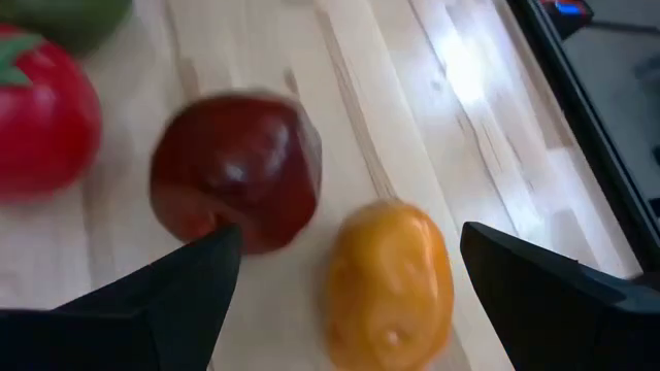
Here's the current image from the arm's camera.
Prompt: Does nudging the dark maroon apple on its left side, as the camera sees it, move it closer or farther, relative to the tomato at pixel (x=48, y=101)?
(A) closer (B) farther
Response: (B) farther

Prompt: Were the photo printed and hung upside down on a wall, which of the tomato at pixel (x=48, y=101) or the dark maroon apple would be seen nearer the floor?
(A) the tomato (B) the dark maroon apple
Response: (A) the tomato

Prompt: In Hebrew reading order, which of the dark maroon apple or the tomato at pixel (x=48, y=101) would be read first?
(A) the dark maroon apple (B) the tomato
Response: (A) the dark maroon apple

